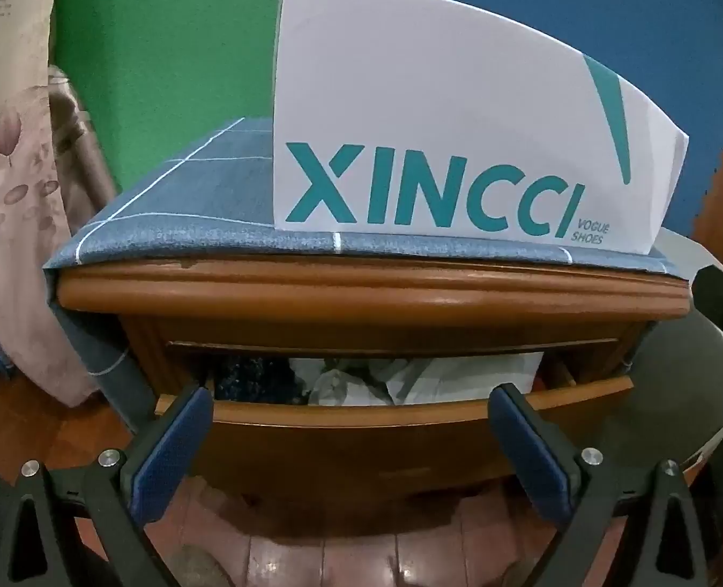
<question>which of the blue checked cloth at pixel x=182, y=217 and pixel x=447, y=44 does the camera see from farther away</question>
<answer>blue checked cloth at pixel x=182, y=217</answer>
<question>Need to know if the white XINCCI shoe box at pixel x=434, y=142 is further from the camera than pixel x=508, y=298.</question>
<answer>no</answer>
<question>Work out whether pixel x=224, y=46 or pixel x=360, y=194 is the more distant one.</question>
<answer>pixel x=224, y=46</answer>
